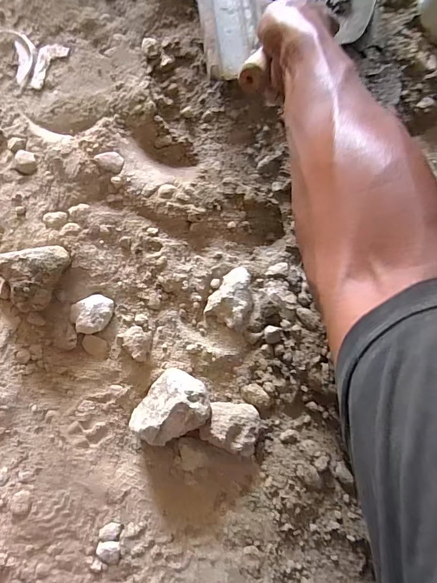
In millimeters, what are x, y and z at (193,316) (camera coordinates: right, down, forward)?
(-35, 34, 524)

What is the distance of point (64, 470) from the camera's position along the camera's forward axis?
1.532 feet

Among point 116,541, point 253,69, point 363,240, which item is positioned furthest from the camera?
point 116,541

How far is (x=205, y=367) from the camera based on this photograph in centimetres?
51.0

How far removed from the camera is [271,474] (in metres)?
0.49

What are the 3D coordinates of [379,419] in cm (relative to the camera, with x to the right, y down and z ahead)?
(7.0, 5.7, 18.4)

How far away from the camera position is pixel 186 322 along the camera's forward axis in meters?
0.52

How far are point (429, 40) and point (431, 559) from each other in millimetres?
649

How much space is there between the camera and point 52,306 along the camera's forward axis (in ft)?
1.68

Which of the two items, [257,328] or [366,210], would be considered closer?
[366,210]

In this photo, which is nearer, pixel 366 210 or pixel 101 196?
pixel 366 210

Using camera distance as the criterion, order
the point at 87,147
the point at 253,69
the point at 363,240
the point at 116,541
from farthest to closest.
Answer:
the point at 87,147 → the point at 116,541 → the point at 253,69 → the point at 363,240

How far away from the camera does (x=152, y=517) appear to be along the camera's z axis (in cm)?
47.6

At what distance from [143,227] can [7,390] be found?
0.28m

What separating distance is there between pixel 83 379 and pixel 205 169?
0.33m

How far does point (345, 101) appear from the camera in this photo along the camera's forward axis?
0.30 metres

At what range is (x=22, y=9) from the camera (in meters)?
0.57

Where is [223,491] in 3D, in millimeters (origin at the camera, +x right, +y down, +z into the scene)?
(3, 251, 495)

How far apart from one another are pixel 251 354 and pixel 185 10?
0.51 metres

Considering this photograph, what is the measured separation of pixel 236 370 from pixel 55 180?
353 mm

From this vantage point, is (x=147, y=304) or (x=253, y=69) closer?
(x=253, y=69)

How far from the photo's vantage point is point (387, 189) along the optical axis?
0.25 metres

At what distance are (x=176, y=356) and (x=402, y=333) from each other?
34.9 cm
